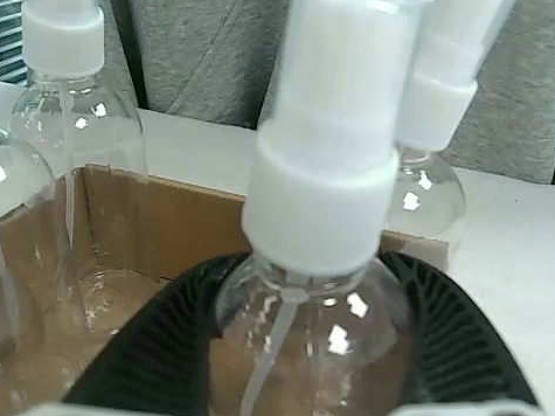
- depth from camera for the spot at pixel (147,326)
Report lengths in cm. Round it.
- 10 cm, roughly.
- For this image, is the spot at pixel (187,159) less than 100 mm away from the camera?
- no
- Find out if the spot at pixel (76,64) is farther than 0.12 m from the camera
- yes
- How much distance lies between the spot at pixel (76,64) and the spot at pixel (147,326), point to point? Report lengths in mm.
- Just about 96 mm.
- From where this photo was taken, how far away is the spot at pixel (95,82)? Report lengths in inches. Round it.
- Its depth is about 7 in.
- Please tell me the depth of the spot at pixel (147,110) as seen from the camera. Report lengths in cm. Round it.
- Maybe 41 cm.
